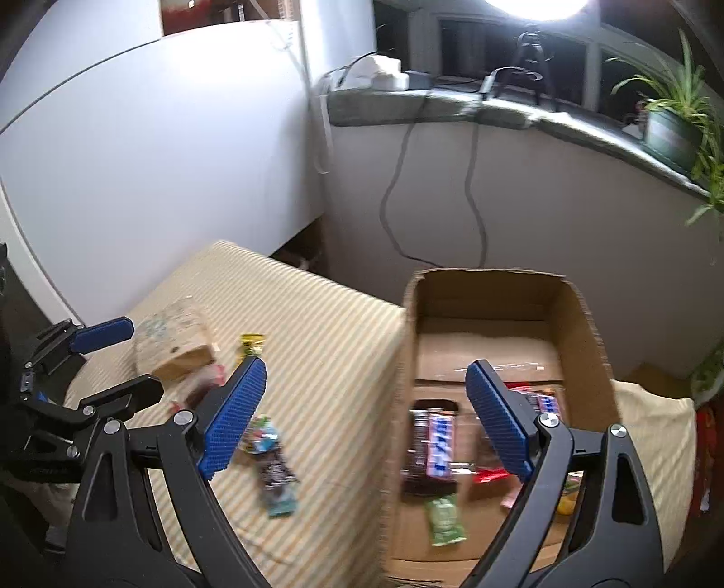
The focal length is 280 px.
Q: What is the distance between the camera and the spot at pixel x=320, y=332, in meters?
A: 0.294 m
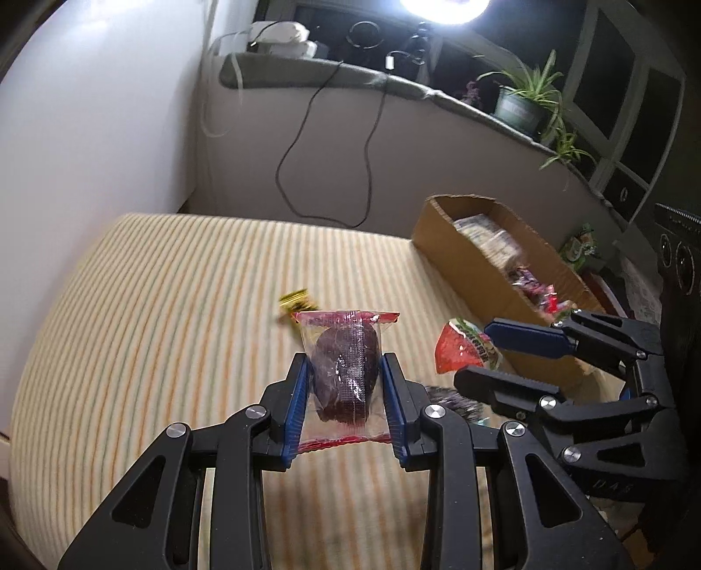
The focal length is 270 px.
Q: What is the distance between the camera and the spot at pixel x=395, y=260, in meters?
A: 0.290 m
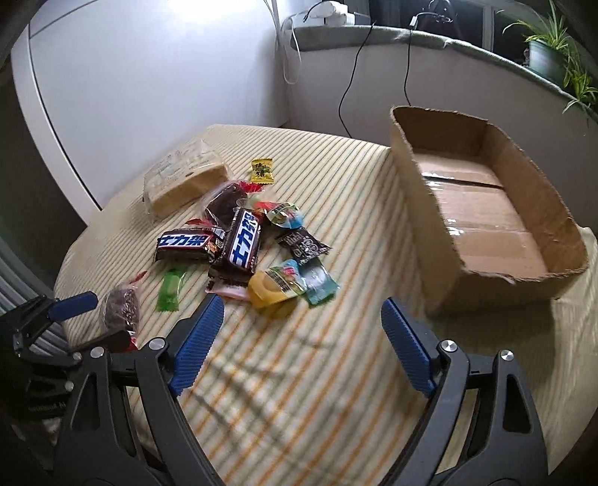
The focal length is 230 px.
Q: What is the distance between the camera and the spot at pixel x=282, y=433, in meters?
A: 0.102 m
